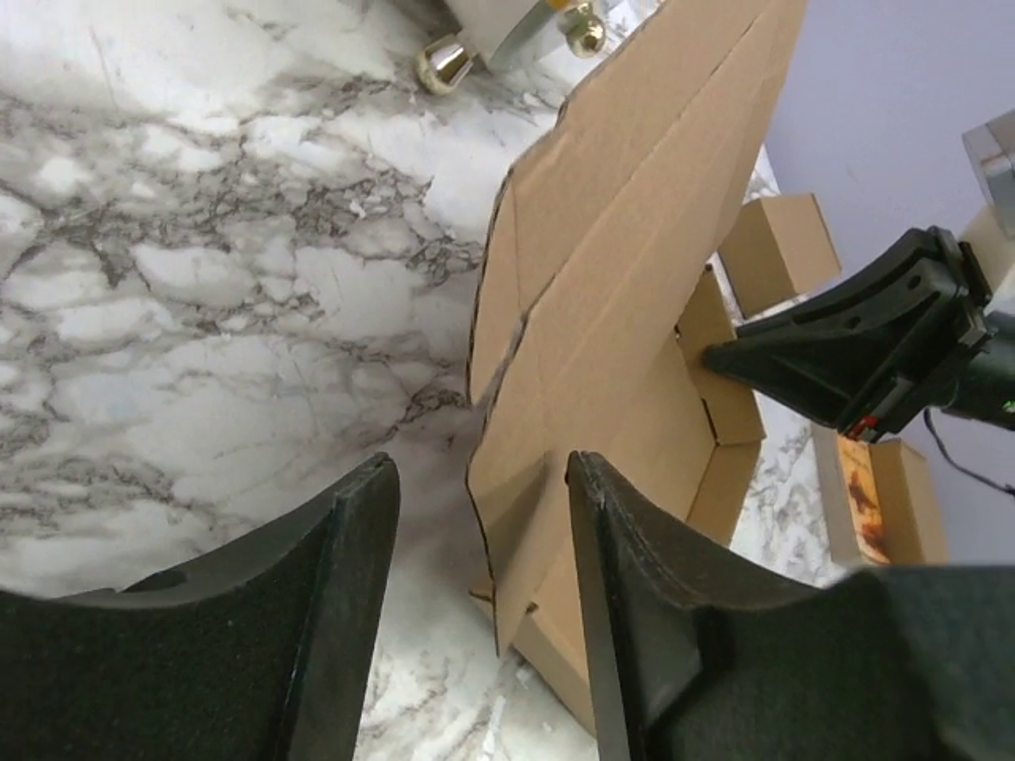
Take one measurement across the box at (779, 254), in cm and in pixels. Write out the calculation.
Physical size ~ 8.4 cm
Opposite edges: (758, 200), (793, 290)
Size in the image = sqrt((793 - 758)**2 + (290 - 200)**2) = 97 px
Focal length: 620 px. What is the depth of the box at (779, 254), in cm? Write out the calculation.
Distance = focal length * physical size / size in the image = 620 * 8.4 / 97 = 53.7 cm
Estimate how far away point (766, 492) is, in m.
0.51
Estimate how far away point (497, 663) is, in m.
0.27
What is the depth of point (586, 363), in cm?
17.1
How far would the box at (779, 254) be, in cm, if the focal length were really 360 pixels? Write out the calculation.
Distance = focal length * physical size / size in the image = 360 * 8.4 / 97 = 31.2 cm
